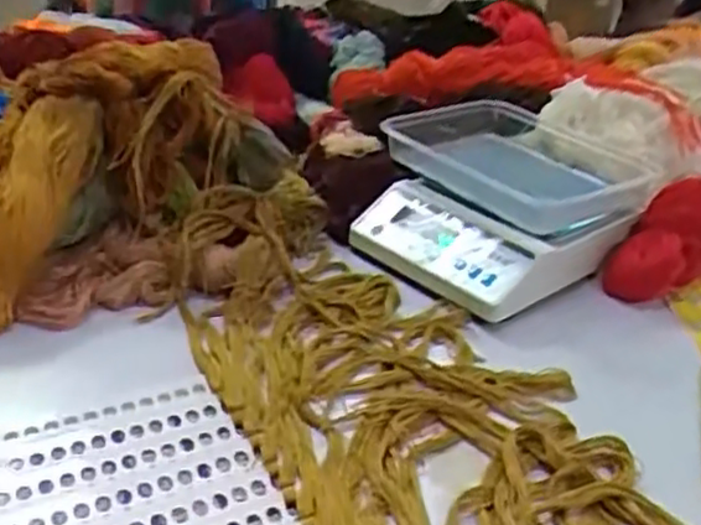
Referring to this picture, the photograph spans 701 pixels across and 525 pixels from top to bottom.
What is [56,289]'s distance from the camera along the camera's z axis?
712 millimetres

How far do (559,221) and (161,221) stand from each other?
0.363 meters

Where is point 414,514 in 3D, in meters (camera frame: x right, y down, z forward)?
(0.041, 0.161, 0.524)

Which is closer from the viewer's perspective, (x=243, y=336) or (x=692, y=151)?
(x=243, y=336)

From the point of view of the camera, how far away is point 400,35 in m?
1.146

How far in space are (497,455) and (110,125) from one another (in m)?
0.446

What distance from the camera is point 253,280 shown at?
0.736m

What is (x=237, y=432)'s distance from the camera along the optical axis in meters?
0.578

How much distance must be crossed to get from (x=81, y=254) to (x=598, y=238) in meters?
0.478

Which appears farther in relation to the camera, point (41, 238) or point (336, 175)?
point (336, 175)

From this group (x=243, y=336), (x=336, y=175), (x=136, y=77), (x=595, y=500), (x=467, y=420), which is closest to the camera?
(x=595, y=500)

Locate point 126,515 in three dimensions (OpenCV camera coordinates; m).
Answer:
(-0.138, 0.156, 0.504)

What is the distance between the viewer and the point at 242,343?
2.213 ft

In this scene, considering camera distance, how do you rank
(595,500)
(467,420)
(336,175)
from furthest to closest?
1. (336,175)
2. (467,420)
3. (595,500)

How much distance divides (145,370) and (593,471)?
0.338 metres

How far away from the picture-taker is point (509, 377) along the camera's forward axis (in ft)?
2.147

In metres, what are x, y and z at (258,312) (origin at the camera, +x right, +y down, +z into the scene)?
(-0.080, 0.043, 0.710)

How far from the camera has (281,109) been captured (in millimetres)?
991

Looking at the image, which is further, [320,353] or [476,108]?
[476,108]

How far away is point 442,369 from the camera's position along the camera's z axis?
0.656m

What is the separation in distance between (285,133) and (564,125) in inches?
12.86

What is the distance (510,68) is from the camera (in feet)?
3.334

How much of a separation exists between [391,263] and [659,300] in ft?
0.835
